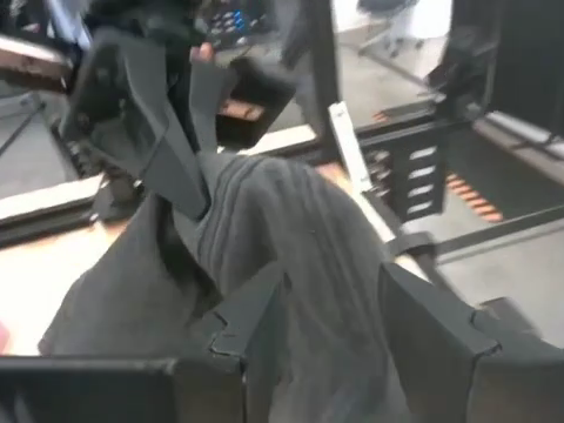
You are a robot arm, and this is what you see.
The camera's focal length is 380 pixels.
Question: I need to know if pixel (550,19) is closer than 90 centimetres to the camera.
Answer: No

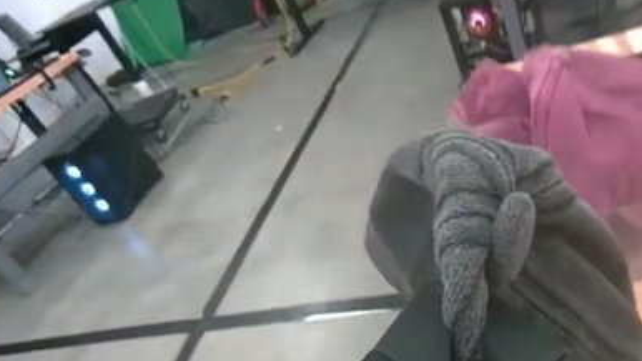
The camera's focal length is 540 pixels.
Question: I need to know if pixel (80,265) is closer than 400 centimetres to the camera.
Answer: Yes

